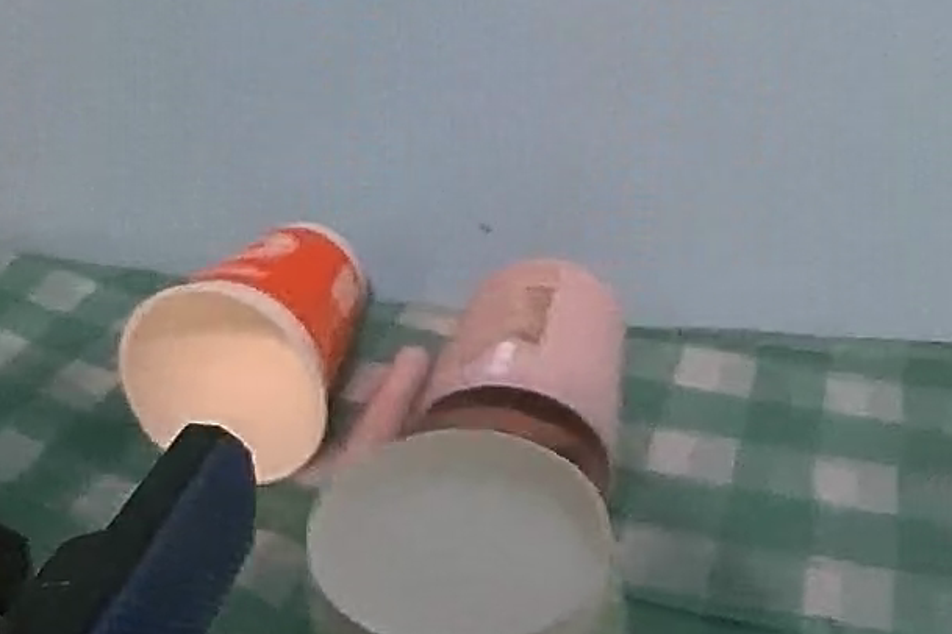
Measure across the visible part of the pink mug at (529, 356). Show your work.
Actual size ≈ 6.5 cm
Edges: (454, 331), (621, 388)
Apparent size = √((621 - 454)² + (388 - 331)²) = 176 px
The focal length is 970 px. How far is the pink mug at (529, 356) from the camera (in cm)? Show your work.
Depth = focal length × actual size / apparent size = 970 × 6.5 / 176 = 35.8 cm
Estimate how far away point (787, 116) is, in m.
0.416
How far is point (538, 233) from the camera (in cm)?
45.9
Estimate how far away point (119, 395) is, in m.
0.400
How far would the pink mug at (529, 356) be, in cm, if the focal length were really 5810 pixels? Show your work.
Depth = focal length × actual size / apparent size = 5810 × 6.5 / 176 = 214.6 cm
